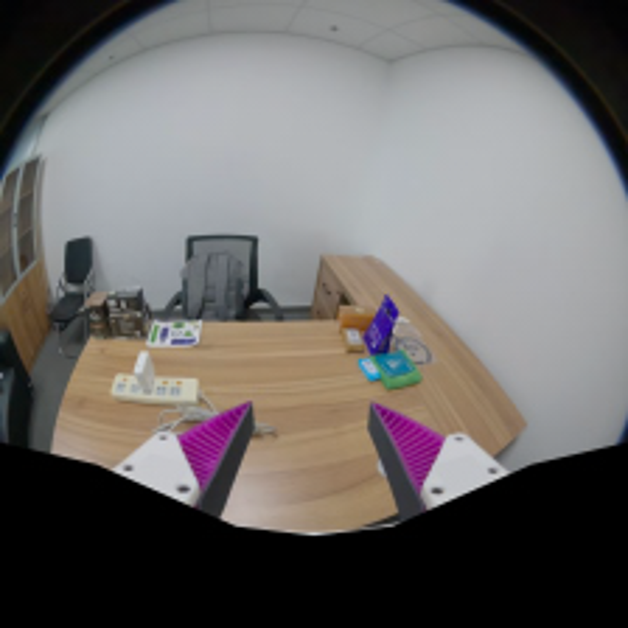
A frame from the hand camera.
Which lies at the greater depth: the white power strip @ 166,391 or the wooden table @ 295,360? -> The wooden table.
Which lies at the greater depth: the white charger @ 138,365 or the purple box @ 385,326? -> The purple box.
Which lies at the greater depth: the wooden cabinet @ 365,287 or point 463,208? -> The wooden cabinet @ 365,287.
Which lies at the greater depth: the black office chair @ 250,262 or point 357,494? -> The black office chair @ 250,262.
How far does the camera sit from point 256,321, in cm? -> 130.5 cm.
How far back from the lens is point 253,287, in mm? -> 1338 mm.
